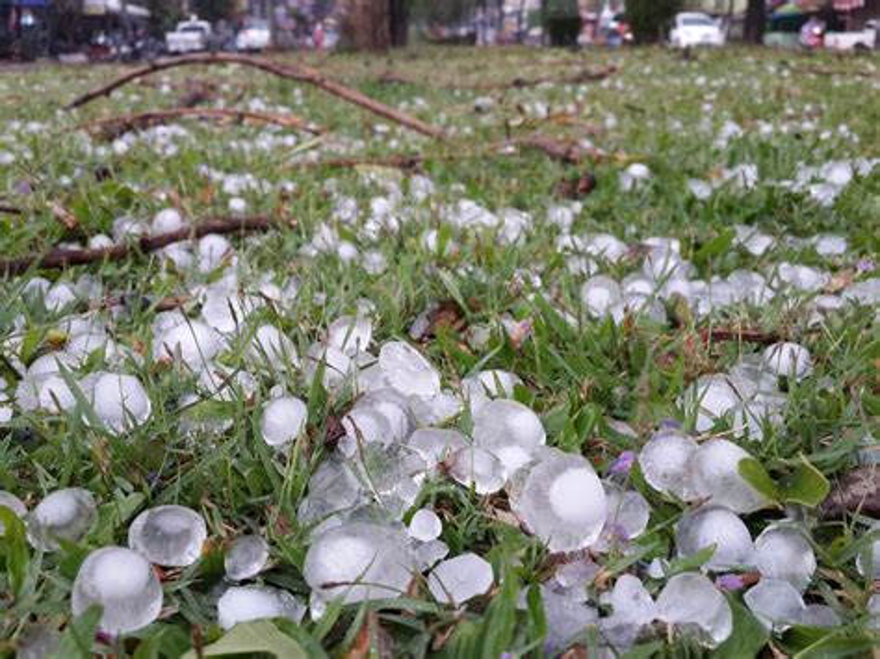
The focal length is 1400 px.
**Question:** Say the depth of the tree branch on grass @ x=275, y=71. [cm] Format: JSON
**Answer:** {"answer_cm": 137.2}

